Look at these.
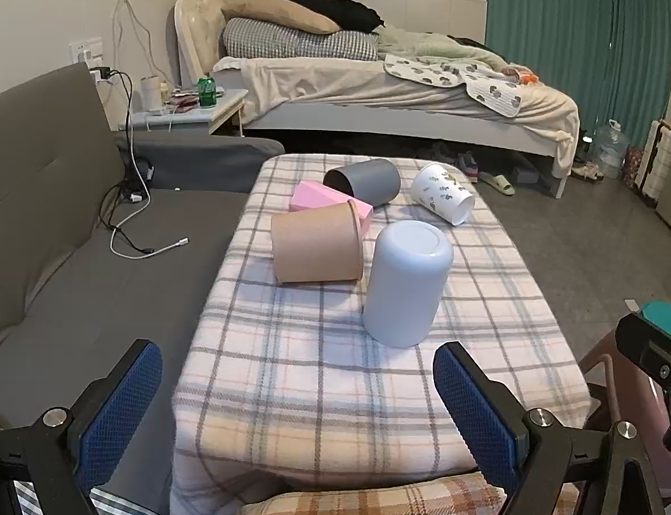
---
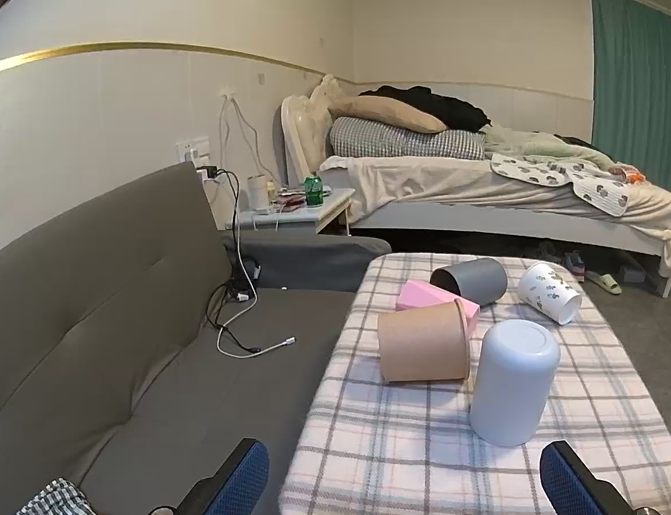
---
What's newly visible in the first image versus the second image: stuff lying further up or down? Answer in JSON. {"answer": "down"}
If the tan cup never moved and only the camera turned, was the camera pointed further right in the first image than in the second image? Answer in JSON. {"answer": "yes"}
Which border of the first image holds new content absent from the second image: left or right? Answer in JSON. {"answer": "right"}
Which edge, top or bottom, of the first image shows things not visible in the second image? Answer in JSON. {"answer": "bottom"}
